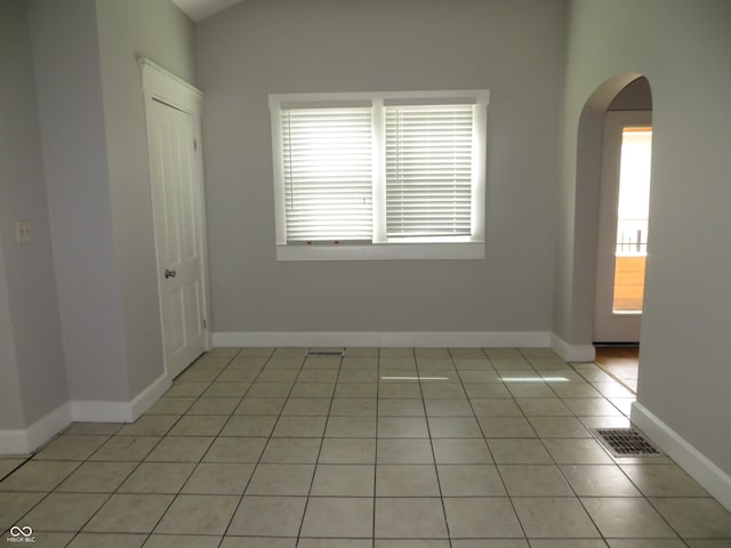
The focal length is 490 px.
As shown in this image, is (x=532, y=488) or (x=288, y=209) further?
(x=288, y=209)

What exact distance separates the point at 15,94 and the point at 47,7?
563 millimetres

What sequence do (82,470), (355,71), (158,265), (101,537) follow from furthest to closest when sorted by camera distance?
(355,71)
(158,265)
(82,470)
(101,537)

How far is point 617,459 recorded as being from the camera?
2686mm

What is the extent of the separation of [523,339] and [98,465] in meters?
3.58

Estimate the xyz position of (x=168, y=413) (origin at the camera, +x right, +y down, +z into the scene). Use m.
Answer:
(-1.35, 0.96, 3.34)

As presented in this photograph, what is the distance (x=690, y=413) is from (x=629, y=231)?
2.57m

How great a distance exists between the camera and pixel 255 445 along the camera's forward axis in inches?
114

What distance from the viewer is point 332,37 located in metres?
4.31

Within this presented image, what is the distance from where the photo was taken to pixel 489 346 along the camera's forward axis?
4.64 m

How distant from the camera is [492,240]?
450 centimetres

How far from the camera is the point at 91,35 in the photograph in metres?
2.86

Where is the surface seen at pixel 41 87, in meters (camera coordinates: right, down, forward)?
(-1.93, -1.12, 2.90)

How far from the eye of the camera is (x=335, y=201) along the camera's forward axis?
4.54 metres

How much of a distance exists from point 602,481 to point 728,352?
874mm

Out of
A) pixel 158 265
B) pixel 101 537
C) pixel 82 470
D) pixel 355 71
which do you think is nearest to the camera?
pixel 101 537

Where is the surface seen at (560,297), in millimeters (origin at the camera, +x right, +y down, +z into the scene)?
(1762, 212, 4398)

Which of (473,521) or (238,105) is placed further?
(238,105)

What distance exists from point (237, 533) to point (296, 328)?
2.66m

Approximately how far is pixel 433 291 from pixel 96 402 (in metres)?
2.88

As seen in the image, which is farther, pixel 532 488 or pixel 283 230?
pixel 283 230

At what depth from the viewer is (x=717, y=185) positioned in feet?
7.55

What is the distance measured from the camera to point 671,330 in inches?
106
